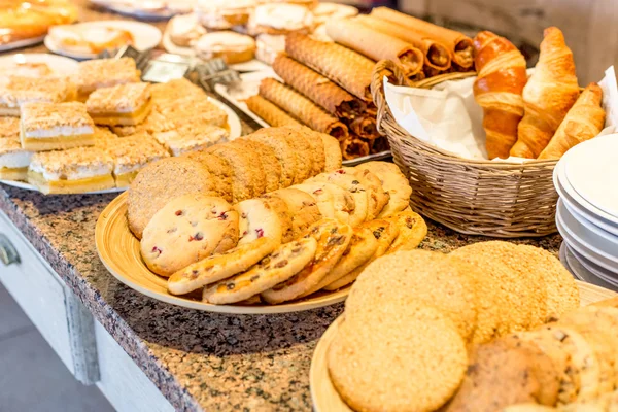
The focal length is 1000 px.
the croissant located at 546,96, width
In cm, please. Answer: 6.1 cm
Which is closest to the camera between the white plate located at 135,28 and the wicker basket? Answer: The wicker basket
Give me the longest visible dimension of the croissant located at 546,96. In cm, please. Answer: 15.1 cm
Which would the camera see as farther away: the round cookie located at 417,286 or the croissant located at 546,96? Answer: The croissant
What is the longest dimension of the white plate located at 135,28? In cm, please. Answer: 20.6 cm
What's your best estimate of how long the round cookie located at 417,286 is? In cm, please. Answer: 10.2 cm
